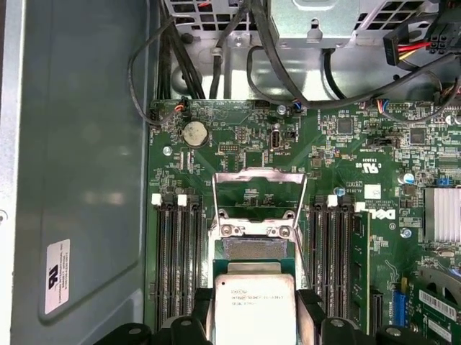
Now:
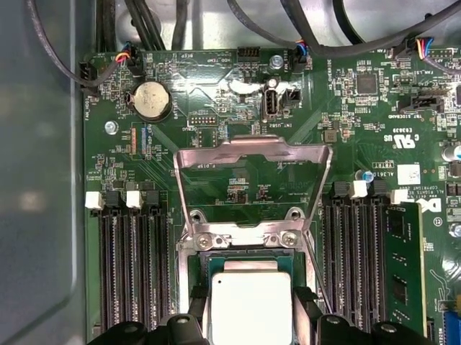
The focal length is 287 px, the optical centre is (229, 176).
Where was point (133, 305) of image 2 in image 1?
[176, 271]
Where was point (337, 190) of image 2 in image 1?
[317, 201]
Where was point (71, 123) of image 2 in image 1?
[142, 147]
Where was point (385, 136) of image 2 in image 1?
[356, 164]
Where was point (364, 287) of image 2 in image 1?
[336, 268]
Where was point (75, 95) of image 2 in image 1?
[145, 129]
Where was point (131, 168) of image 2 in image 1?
[179, 179]
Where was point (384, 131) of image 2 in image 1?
[356, 160]
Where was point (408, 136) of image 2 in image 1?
[373, 164]
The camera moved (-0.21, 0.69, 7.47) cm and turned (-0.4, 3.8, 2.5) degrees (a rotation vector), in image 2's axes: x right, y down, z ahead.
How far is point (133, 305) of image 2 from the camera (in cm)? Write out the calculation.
Match in image 1: (176, 271)
Lens distortion: small
Without the rotation = (176, 271) rotated by (0.4, -3.8, -2.5) degrees = (160, 273)
Disparity in y = 273 − 305 = -32 px
Pixels from centre = 273 − 176 = 97 px
Depth = (focal length × move down − pixels from centre × move ahead) ÷ disparity = (287 × 0.69 − 97 × 7.47) ÷ (-32) = (198.03 − 724.59) ÷ (-32) = -526.56 ÷ (-32) = 16.5 cm
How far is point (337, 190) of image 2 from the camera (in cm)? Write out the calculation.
Match in image 1: (317, 201)
Lens distortion: small
Without the rotation = (317, 201) rotated by (0.4, -3.8, -2.5) degrees = (297, 195)
Disparity in x = 297 − 337 = -40 px
Pixels from centre = 297 − 229 = 68 px
Depth = (focal length × move right − pixels from centre × move ahead) ÷ disparity = (287 × (-0.21) − 68 × 7.47) ÷ (-40) = (-60.27 − 507.96) ÷ (-40) = -568.23 ÷ (-40) = 14.2 cm
